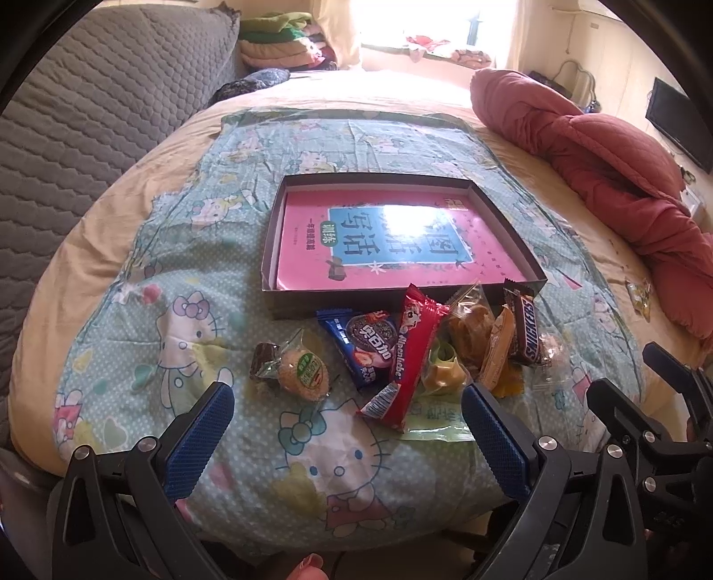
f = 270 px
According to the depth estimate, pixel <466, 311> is 222 millimeters from the camera.
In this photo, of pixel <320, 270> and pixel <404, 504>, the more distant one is pixel <320, 270>.
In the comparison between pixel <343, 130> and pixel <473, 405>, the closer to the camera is pixel <473, 405>.
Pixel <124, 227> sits 314 millimeters from the camera.
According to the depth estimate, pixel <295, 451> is 173 millimeters from the camera.
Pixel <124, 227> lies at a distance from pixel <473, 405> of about 490 millimeters.
